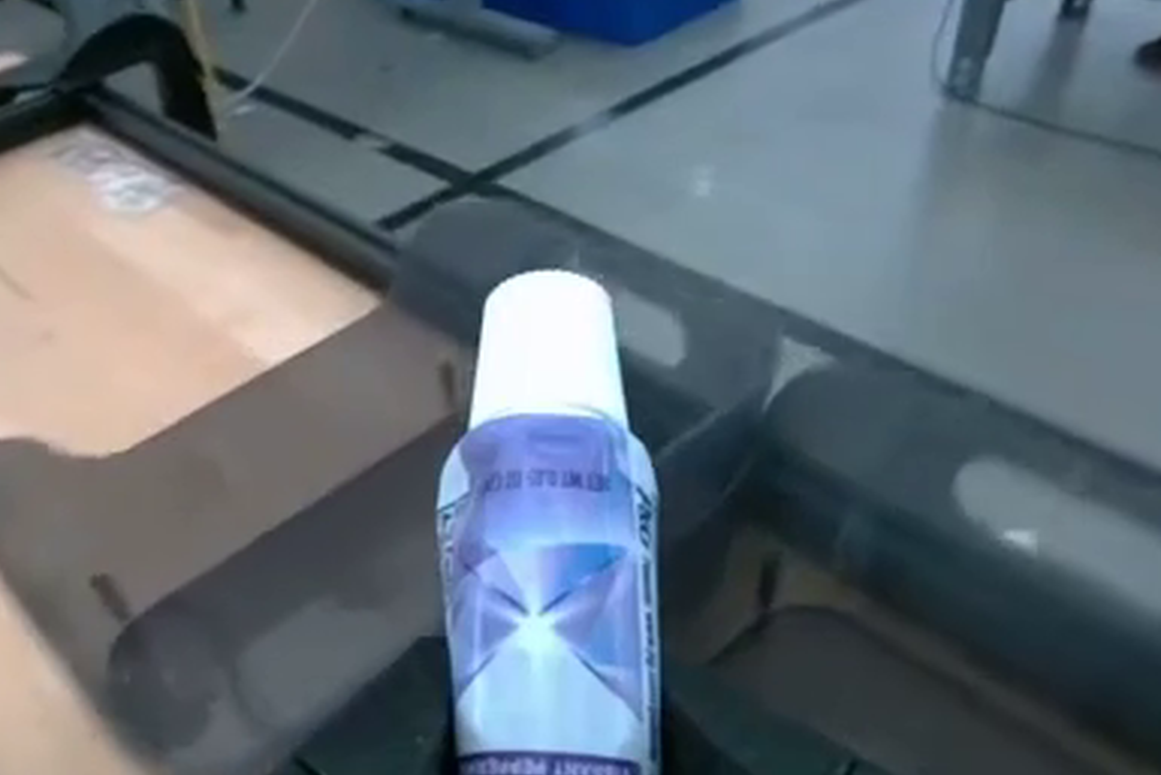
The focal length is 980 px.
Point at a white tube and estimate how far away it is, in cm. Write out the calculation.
Position in the image: (544, 613)
Edges: (452, 659), (660, 656)
Span in the image = sqrt((660 - 452)^2 + (659 - 656)^2) = 208 px
Real span ≈ 1.9 cm
Distance = focal length * real span / span in the image = 980 * 1.9 / 208 = 9.0 cm
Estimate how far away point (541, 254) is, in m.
0.32
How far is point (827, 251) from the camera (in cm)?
192.1
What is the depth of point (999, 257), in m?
1.83
